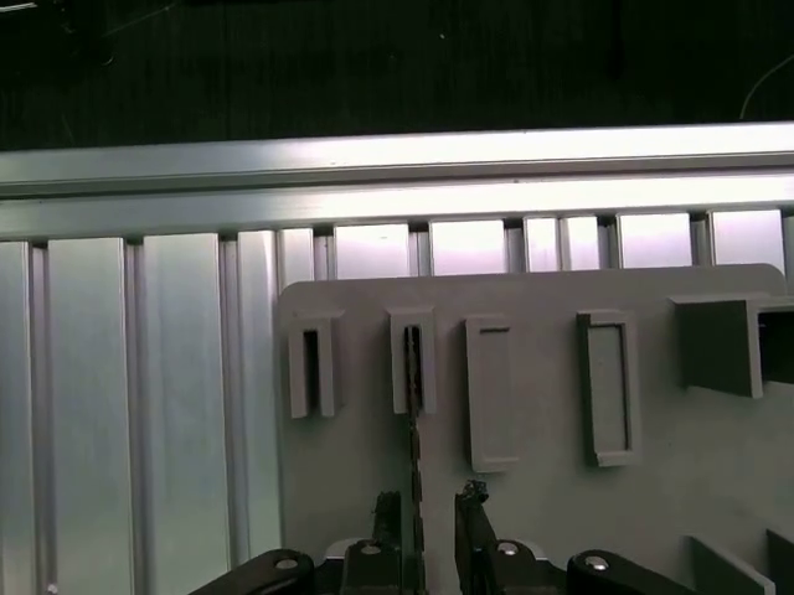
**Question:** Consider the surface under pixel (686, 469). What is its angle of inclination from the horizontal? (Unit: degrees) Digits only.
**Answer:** 1

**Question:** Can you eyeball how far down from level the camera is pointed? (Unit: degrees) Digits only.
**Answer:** 88

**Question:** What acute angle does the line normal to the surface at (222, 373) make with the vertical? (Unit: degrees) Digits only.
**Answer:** 0

